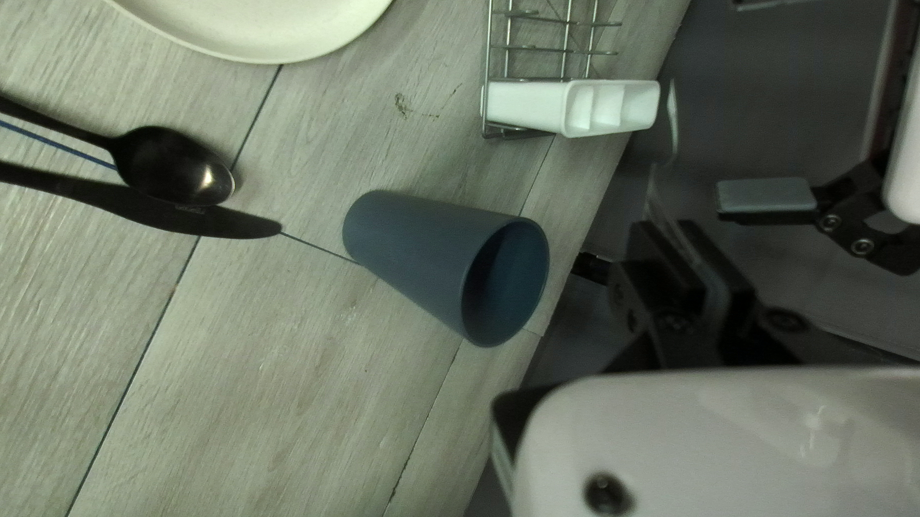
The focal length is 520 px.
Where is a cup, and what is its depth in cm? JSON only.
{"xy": [420, 249], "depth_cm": 32.4}
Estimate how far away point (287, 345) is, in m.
0.405
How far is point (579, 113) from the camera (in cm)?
41.4
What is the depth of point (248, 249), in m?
0.360
